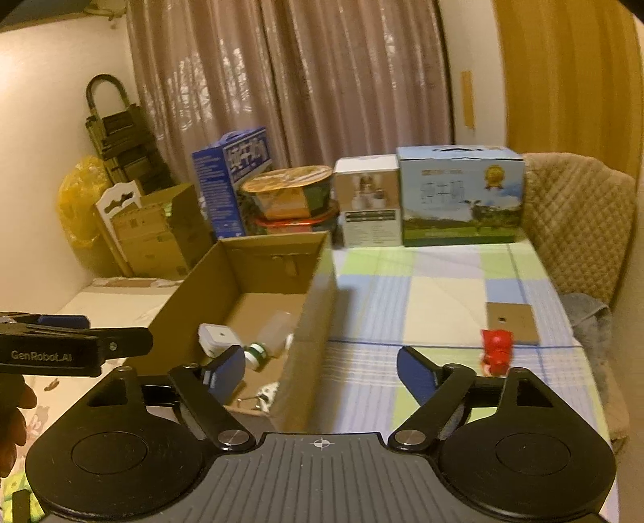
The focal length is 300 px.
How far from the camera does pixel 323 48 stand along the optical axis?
122.1 cm

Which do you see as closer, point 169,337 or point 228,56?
point 169,337

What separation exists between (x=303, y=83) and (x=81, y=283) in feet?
5.498

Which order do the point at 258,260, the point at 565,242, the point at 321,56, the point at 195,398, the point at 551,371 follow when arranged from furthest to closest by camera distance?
the point at 321,56 > the point at 565,242 > the point at 258,260 > the point at 551,371 > the point at 195,398

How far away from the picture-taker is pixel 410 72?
1182mm

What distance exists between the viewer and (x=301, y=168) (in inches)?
26.33

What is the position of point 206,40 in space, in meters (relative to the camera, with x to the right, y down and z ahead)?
(-0.669, -1.383, 1.241)

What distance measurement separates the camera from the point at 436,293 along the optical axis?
1.702 ft

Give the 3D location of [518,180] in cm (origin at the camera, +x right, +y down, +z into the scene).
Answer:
(41.1, -20.5, 50.9)

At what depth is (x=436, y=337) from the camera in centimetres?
43.9

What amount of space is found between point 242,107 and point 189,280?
4.655 ft

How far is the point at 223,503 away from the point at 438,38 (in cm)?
161.5

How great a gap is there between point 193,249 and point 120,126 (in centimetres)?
110.5

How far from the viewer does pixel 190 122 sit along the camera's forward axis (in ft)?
5.176

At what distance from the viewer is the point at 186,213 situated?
126.3cm

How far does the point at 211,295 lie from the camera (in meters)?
0.512

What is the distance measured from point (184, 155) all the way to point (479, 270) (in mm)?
1882

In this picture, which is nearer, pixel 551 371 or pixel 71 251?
pixel 551 371

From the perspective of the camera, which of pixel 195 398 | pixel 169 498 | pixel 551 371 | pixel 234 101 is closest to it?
pixel 169 498

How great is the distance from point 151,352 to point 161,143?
192.7 centimetres

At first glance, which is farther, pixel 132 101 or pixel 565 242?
pixel 132 101

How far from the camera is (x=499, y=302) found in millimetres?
454

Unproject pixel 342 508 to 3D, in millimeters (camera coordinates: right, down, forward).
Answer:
(3, 38, 39)
